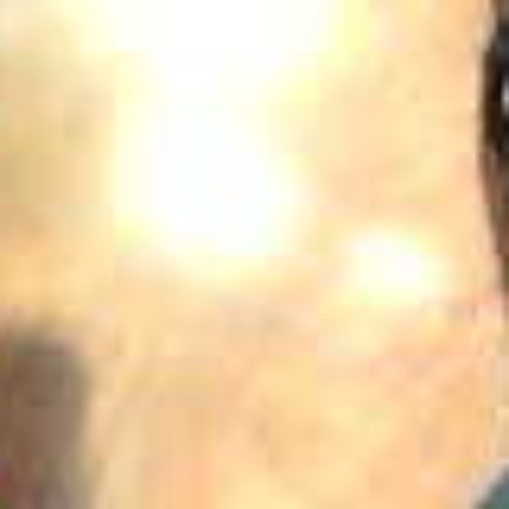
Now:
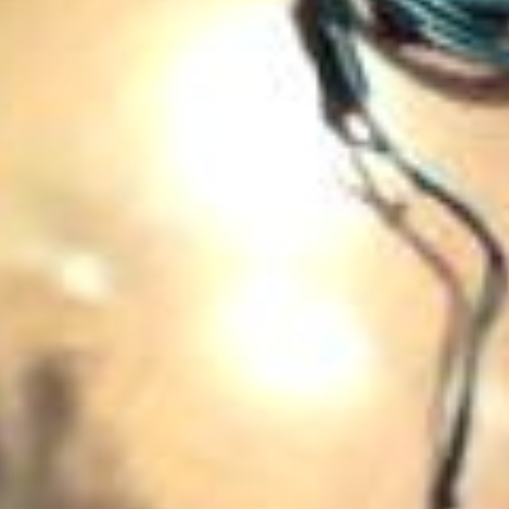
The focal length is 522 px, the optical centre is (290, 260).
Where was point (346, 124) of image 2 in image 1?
out of view
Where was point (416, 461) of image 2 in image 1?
out of view
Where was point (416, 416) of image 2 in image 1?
out of view
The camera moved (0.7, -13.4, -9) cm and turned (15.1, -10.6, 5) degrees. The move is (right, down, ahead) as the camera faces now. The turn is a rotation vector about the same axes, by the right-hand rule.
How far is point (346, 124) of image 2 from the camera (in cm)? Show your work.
In image 1: out of view, so can't triangulate
Estimated depth ~ 21.3 cm
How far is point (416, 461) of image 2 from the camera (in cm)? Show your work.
In image 1: out of view, so can't triangulate
Estimated depth ~ 21.0 cm
